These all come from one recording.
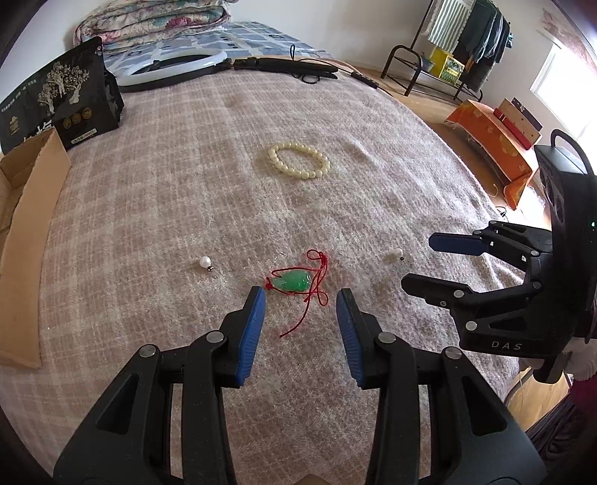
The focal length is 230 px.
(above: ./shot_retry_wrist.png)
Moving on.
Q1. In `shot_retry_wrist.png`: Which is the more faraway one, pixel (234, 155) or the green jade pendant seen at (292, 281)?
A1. pixel (234, 155)

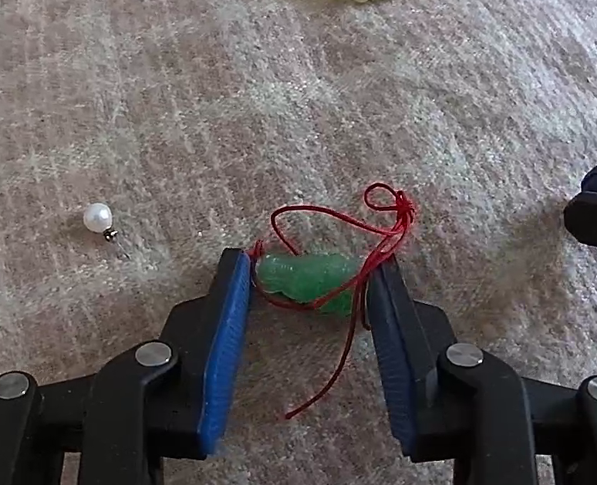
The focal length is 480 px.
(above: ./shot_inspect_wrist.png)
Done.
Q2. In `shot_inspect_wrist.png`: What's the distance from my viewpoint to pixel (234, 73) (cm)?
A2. roughly 14.8 cm

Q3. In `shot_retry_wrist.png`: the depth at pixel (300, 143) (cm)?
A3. roughly 25.3 cm

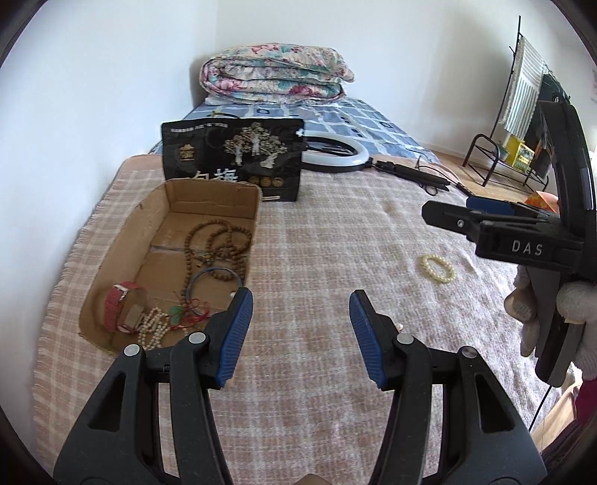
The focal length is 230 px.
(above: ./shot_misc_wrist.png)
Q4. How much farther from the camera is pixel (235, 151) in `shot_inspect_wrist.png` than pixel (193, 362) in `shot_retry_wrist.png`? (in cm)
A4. 7.9 cm

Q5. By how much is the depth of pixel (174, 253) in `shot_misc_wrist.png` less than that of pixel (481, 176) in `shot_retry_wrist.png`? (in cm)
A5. 75.7 cm

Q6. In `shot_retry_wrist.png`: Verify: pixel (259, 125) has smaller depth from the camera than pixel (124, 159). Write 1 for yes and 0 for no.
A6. 0

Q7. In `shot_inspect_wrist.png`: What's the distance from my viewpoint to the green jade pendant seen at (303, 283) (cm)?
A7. roughly 12.5 cm

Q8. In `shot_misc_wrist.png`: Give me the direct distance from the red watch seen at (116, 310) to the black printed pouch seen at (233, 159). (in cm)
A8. roughly 28.0 cm

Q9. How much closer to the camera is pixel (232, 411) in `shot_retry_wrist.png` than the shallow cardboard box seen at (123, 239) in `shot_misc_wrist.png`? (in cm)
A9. 12.2 cm

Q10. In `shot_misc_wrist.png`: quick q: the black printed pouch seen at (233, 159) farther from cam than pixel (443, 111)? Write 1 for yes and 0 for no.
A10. 0

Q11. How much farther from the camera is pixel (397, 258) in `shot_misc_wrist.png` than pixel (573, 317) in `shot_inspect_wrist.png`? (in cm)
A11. 20.0 cm

